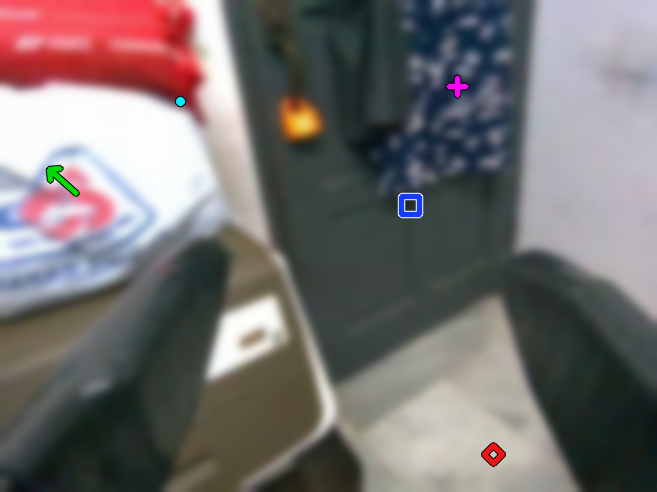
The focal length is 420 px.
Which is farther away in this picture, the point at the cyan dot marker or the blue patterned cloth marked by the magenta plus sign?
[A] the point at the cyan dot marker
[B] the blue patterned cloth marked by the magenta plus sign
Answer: [B] the blue patterned cloth marked by the magenta plus sign
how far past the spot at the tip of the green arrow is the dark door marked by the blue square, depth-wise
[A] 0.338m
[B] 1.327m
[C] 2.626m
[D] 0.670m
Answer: [D] 0.670m
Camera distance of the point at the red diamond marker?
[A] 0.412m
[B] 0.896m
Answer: [B] 0.896m
